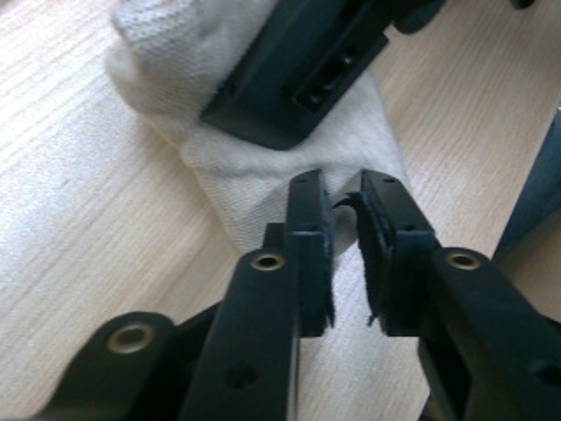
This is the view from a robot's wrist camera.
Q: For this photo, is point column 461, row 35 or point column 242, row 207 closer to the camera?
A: Point column 242, row 207
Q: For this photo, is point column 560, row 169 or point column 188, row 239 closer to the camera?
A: Point column 188, row 239
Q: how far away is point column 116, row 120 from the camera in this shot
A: 4.5 inches
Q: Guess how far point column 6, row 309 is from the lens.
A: 3.9 inches
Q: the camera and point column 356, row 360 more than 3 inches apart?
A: Yes
